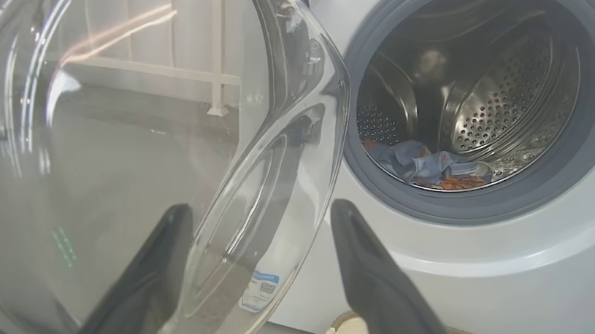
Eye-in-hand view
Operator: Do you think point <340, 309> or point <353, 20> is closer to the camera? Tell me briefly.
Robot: Looks like point <353, 20>.
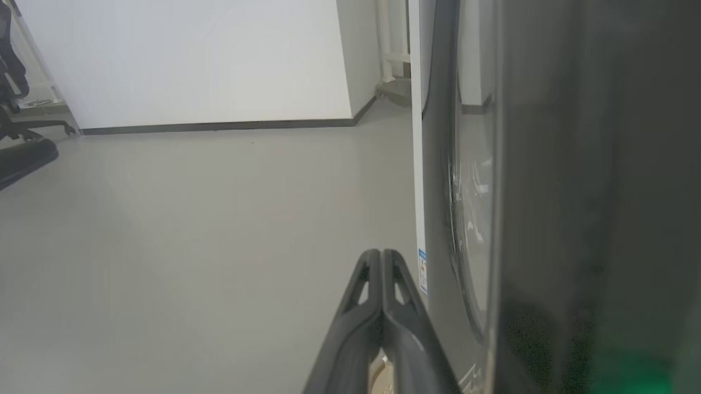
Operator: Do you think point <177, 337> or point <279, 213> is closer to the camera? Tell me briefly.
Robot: Looks like point <177, 337>.
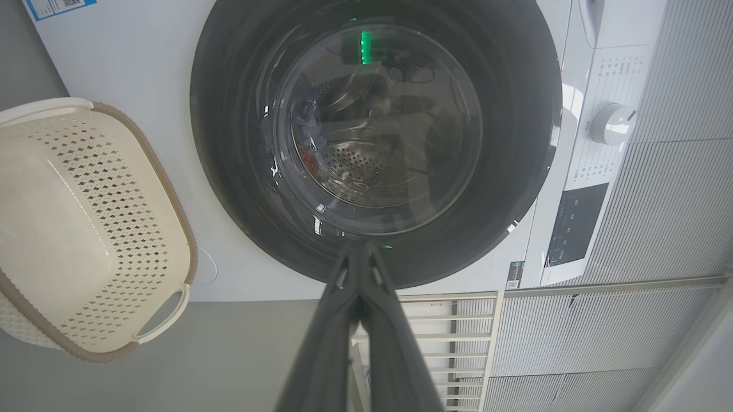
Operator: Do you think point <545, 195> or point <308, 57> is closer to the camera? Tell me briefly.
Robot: Looks like point <308, 57>.
